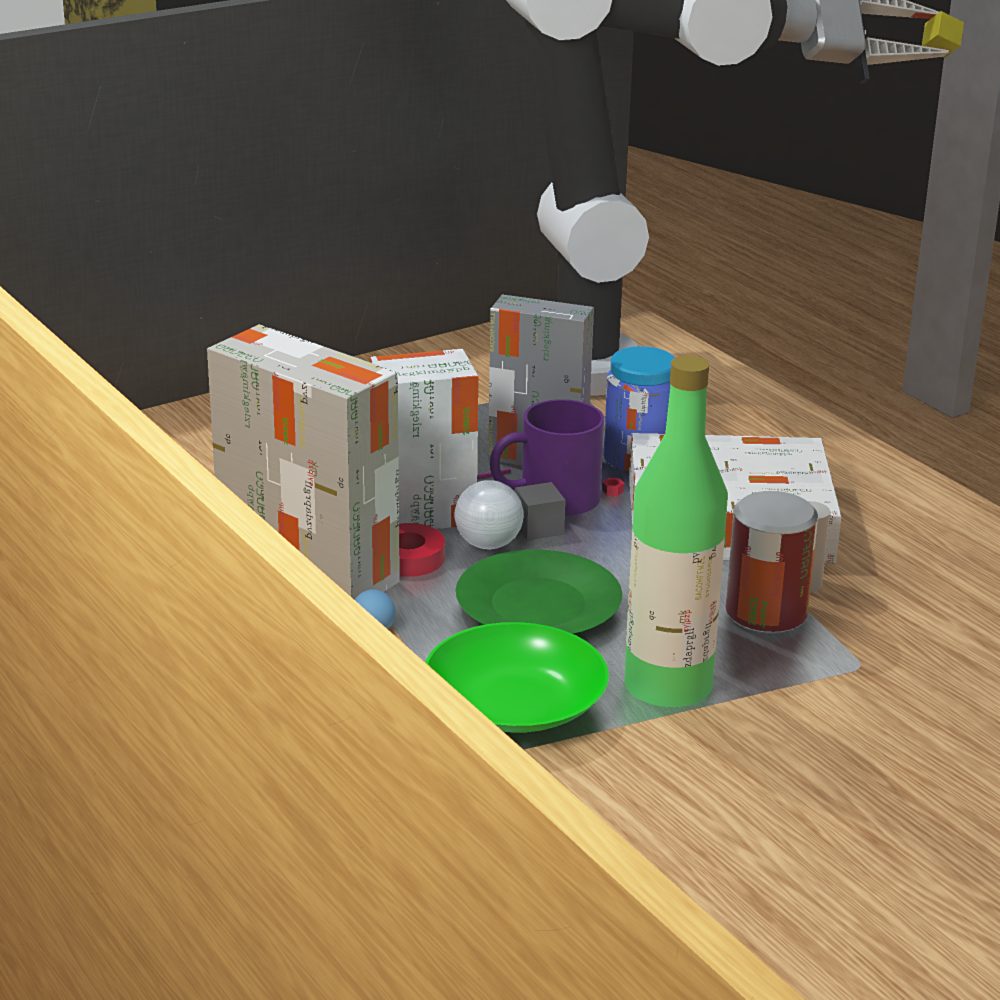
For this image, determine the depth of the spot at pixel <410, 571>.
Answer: 187 centimeters
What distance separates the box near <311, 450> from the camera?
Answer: 176 centimeters
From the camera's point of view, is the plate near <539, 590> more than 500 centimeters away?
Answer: no
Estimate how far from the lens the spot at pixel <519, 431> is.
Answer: 205 centimeters
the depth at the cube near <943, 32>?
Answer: 218 centimeters
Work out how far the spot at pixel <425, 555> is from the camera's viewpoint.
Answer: 187 centimeters
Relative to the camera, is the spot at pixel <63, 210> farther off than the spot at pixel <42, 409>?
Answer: yes
